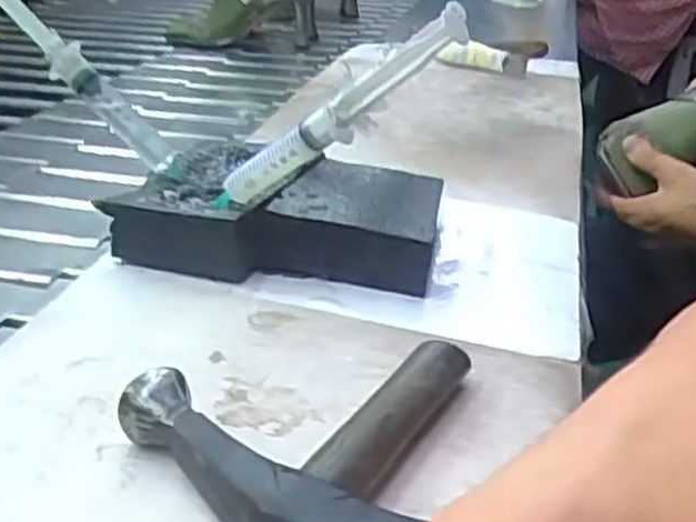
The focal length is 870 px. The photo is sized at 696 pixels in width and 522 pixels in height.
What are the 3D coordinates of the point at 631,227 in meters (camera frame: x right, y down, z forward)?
(0.239, -0.029, 0.737)

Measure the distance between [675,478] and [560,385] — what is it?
216mm

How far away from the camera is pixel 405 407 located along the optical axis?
31.7cm

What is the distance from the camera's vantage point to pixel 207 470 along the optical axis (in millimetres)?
279

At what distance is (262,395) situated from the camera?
351 mm

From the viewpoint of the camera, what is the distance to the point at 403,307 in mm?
428

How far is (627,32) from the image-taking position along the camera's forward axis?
85.36 inches

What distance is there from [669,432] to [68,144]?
2.363 ft

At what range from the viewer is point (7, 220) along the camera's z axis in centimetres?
66.0

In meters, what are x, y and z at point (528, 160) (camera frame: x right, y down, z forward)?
(0.130, -0.072, 0.629)

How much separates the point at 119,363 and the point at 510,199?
29.8 centimetres

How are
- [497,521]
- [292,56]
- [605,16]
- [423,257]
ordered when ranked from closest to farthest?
[497,521] < [423,257] < [292,56] < [605,16]

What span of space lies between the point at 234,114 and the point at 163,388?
0.68m

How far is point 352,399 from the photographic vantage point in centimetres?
35.1

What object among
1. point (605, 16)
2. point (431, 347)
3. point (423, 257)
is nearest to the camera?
point (431, 347)

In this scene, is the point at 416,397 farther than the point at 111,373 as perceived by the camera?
No

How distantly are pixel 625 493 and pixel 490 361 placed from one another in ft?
0.75

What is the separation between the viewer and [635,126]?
80.2 centimetres

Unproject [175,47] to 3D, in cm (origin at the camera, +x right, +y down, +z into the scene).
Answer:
(-25.0, -31.1, 125.7)

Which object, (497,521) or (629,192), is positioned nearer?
(497,521)

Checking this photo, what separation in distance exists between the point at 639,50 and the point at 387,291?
2.00 metres

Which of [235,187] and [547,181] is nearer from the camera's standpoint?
[235,187]

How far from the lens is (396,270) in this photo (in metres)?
0.43
